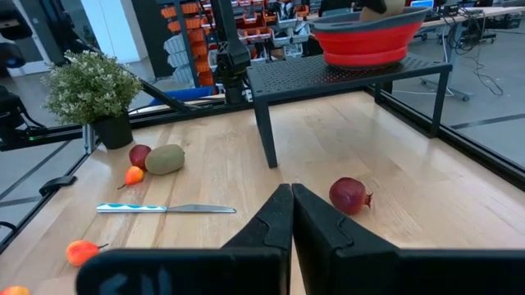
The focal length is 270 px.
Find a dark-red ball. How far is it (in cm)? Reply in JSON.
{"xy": [349, 194], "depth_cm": 33.6}
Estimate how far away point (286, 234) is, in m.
0.064
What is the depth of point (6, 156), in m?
2.895
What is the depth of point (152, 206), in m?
0.414
